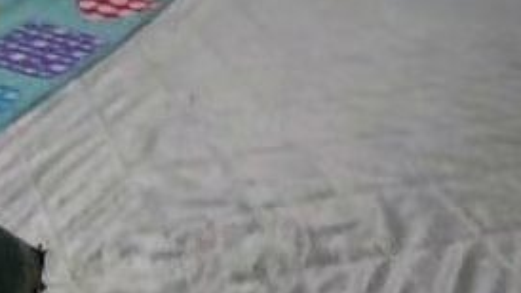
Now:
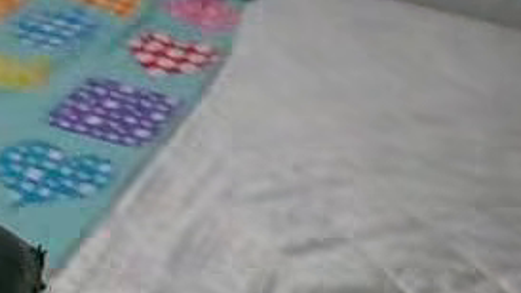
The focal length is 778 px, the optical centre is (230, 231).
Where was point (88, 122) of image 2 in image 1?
[12, 58]
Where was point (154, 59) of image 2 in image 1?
[96, 6]
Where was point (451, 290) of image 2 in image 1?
[298, 203]
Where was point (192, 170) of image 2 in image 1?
[93, 98]
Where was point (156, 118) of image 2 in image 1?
[77, 55]
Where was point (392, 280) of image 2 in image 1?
[243, 193]
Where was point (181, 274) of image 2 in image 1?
[45, 182]
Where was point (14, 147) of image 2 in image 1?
out of view
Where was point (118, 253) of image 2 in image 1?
out of view
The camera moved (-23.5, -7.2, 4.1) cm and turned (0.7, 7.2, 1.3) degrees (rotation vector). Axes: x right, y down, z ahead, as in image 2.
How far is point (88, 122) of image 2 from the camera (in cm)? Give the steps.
In image 1: (12, 58)
Lens distortion: small
Corrected for the turn = (12, 58) rotated by (-0.7, -7.2, -1.3) degrees = (-101, 67)
Shift in x = -101 − 88 = -189 px
Pixels from centre = -101 − 230 = -331 px
Depth = (focal length × move right − pixels from centre × move ahead) / shift = (778 × (-23.5) − (-331) × 4.1) / (-189) = (-18283 − (-1357.1)) / (-189) = -16925.9 / (-189) = 89.6 cm
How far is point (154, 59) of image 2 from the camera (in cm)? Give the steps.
In image 1: (96, 6)
Lens distortion: small
Corrected for the turn = (96, 6) rotated by (-0.7, -7.2, -1.3) degrees = (-12, 14)
Shift in x = -12 − 154 = -166 px
Pixels from centre = -12 − 230 = -242 px
Depth = (focal length × move right − pixels from centre × move ahead) / shift = (778 × (-23.5) − (-242) × 4.1) / (-166) = (-18283 − (-992.2)) / (-166) = -17290.8 / (-166) = 104.2 cm
